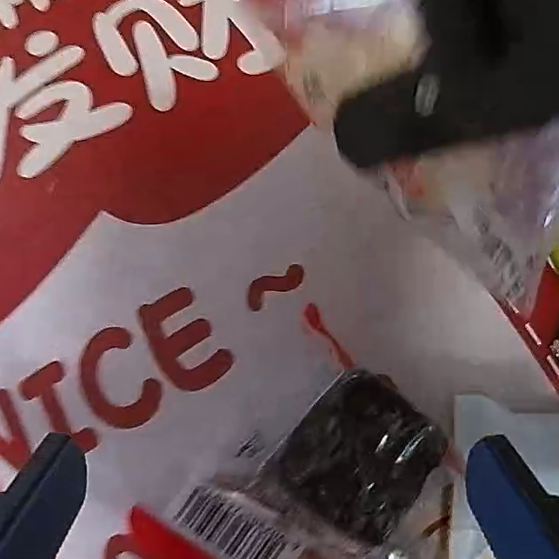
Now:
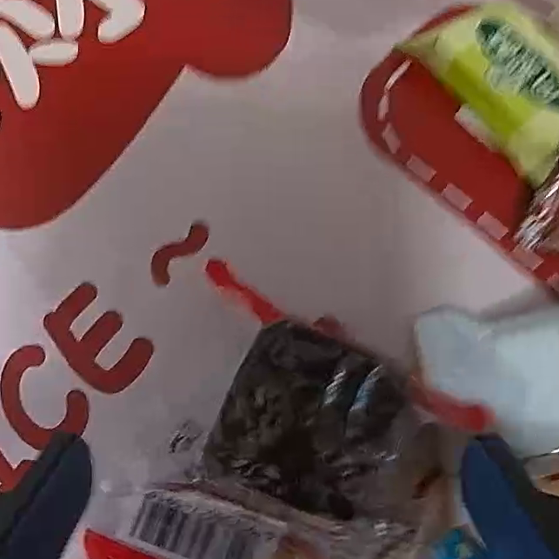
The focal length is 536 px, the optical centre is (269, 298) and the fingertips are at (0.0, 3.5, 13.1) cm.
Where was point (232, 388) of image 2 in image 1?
[306, 416]
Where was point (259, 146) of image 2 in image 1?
[364, 215]
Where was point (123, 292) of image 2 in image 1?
[217, 306]
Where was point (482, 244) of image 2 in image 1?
[523, 347]
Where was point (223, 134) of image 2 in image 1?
[336, 194]
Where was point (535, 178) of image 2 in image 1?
out of view
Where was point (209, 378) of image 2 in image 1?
[285, 402]
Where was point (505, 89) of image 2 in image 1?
out of view
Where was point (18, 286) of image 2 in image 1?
[117, 272]
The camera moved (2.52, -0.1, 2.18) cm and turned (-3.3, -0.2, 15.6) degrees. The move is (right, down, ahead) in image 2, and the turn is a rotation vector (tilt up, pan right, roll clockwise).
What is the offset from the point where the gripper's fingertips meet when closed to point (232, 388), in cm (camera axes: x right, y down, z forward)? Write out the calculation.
Same point in image 1: (306, 416)
Lens distortion: small
Without the rotation = (306, 416) rotated by (3.3, 0.2, -15.6) degrees = (333, 370)
Parallax in x = 333 - 232 = 101 px
Pixels from centre = 333 - 269 = 64 px
Depth = (focal length * move right - pixels from centre * move ahead) / parallax = (536 * 2.52 - 64 * 2.18) / 101 = (1350.72 - 139.52) / 101 = 1211.2 / 101 = 12.0 cm
Right of the camera = (x - centre x) * depth / focal length = (232 - 269) * 12.0 / 536 = -0.8 cm
Down from the camera = (y - centre y) * depth / focal length = (388 - 298) * 12.0 / 536 = 2.0 cm
From the fingertips = (right, down, depth) - fingertips = (-0.8, 2.0, 12.0) - (0.0, 3.5, 13.1) = (-0.8, -1.5, -1.1) cm
Between the fingers? maybe
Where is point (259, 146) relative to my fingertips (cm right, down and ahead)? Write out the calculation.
Same point in image 1: (364, 215)
Lens distortion: small
Without the rotation = (364, 215) rotated by (3.3, 0.2, -15.6) degrees = (337, 160)
Parallax in x = 337 - 259 = 78 px
Pixels from centre = 337 - 269 = 68 px
Depth = (focal length * move right - pixels from centre * move ahead) / parallax = (536 * 2.52 - 68 * 2.18) / 78 = (1350.72 - 148.24) / 78 = 1202.48 / 78 = 15.4 cm
Right of the camera = (x - centre x) * depth / focal length = (259 - 269) * 15.4 / 536 = -0.3 cm
Down from the camera = (y - centre y) * depth / focal length = (146 - 298) * 15.4 / 536 = -4.4 cm
From the fingertips = (right, down, depth) - fingertips = (-0.3, -4.4, 15.4) - (0.0, 3.5, 13.1) = (-0.3, -7.9, 2.3) cm
Between the fingers? no
